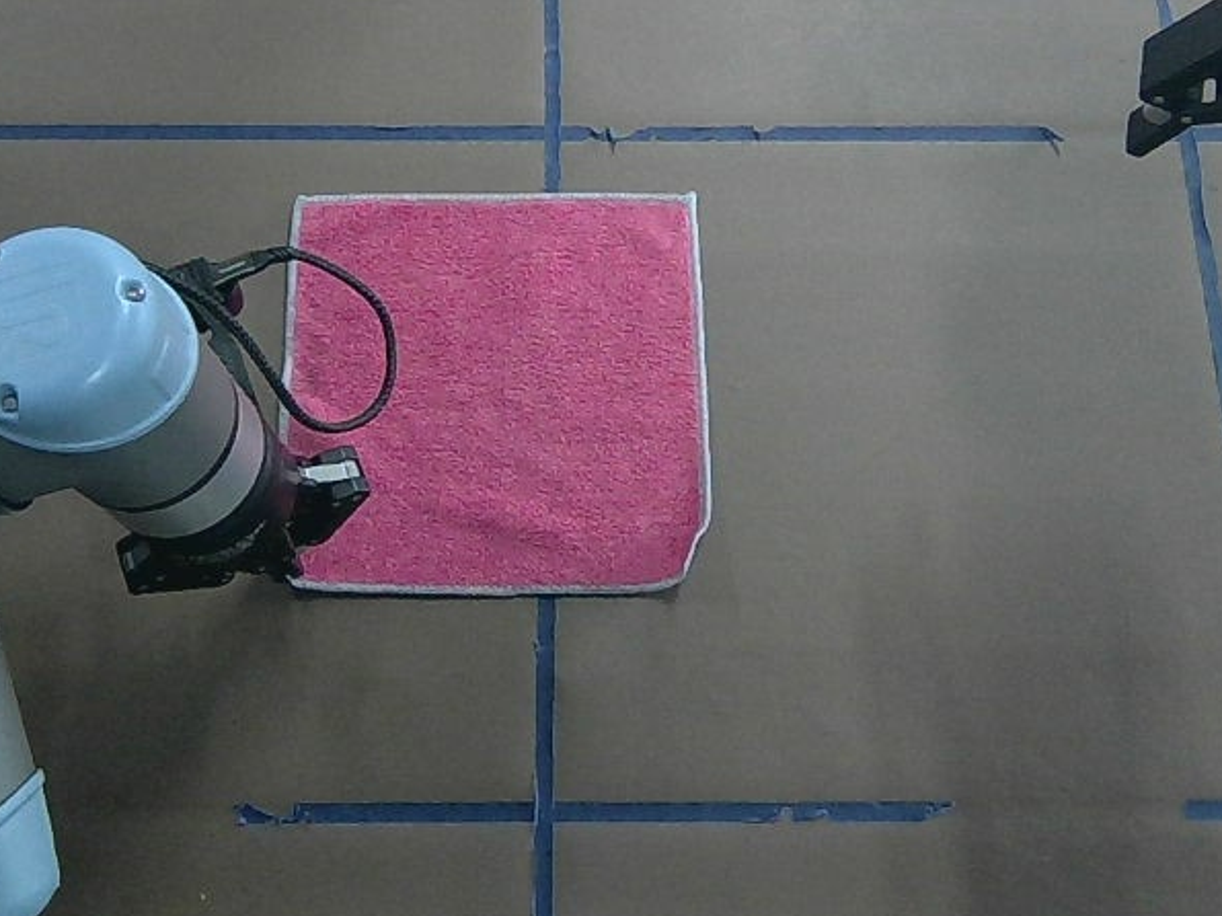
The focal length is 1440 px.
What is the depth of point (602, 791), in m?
0.760
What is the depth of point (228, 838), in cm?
75.3
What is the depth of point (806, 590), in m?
0.797
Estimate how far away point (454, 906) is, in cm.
73.8
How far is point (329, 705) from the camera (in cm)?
77.6
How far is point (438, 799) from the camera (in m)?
0.759
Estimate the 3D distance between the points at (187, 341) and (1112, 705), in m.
0.542
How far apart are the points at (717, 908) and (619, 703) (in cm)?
11.4
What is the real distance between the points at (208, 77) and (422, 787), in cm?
45.2
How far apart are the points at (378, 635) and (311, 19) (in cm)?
39.7
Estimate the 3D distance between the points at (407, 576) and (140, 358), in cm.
34.1
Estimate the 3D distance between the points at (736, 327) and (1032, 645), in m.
0.242
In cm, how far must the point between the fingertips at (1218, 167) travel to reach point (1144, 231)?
22.7
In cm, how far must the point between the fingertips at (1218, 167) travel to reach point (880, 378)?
24.1
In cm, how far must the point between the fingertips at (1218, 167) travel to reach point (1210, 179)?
24.9
